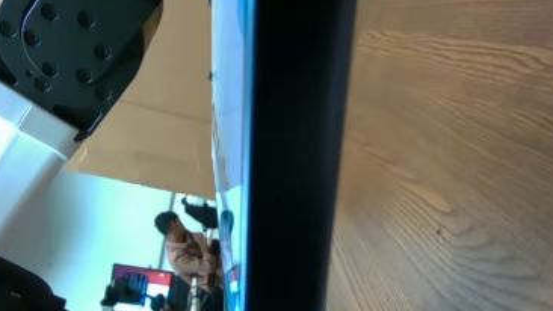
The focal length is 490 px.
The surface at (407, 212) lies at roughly 57.4 cm from the camera.
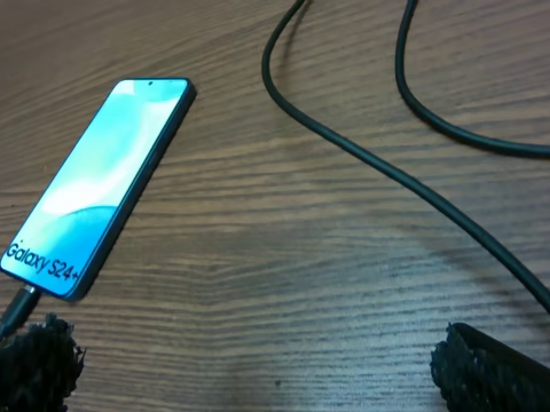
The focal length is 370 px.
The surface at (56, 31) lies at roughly 38.5 cm from the camera.
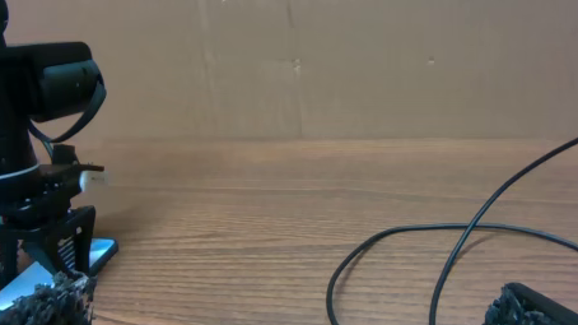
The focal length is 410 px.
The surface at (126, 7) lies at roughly 65.3 cm from the camera.
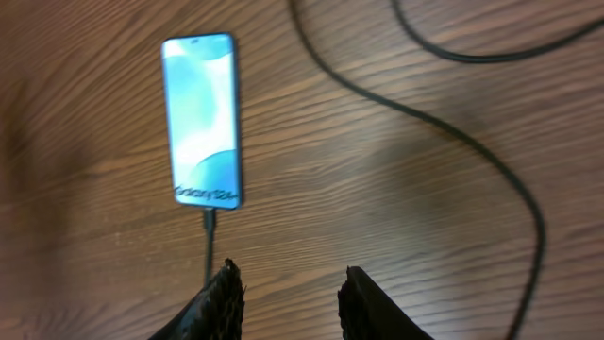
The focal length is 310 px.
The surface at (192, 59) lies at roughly 27.2 cm from the camera.
